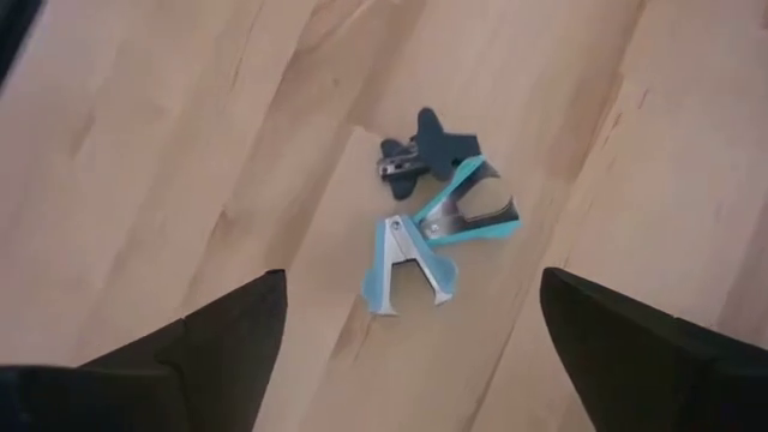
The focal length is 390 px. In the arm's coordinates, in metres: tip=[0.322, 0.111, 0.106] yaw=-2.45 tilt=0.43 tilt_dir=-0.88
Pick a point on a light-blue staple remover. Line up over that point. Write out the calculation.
Light-blue staple remover: pixel (447, 228)
Going straight down, the gripper lands at: (399, 266)
Gap right in the image ≈ 0.026 m
Gap up in the image ≈ 0.021 m
Image right, in the arm's axes = (cos(yaw), sin(yaw)) = (cos(-2.45), sin(-2.45)) = (-0.770, -0.638)
Image up, in the arm's axes = (-sin(yaw), cos(yaw)) = (0.638, -0.770)
Move = gap right × image right + gap up × image up = 0.026 × (-0.770, -0.638) + 0.021 × (0.638, -0.770) = (-0.007, -0.033) m
New position = tip + move = (0.322, 0.111) + (-0.007, -0.033) = (0.315, 0.078) m
Distance to move = √((-0.007)² + (-0.033)²) = 0.034 m
Already lined up (within 0.02 m)? 0.034 ≥ 0.02, so no
